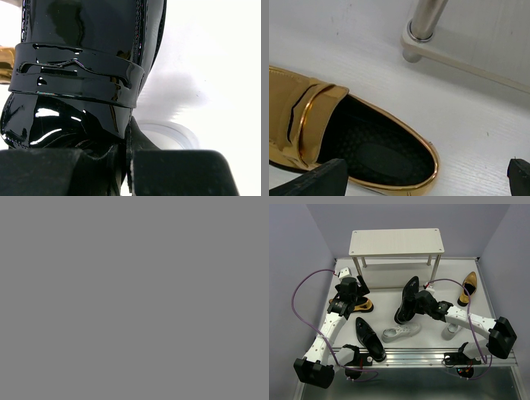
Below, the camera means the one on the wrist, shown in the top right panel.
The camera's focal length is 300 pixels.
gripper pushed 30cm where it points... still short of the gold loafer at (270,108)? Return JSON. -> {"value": false}
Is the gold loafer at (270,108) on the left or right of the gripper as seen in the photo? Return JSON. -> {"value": "left"}
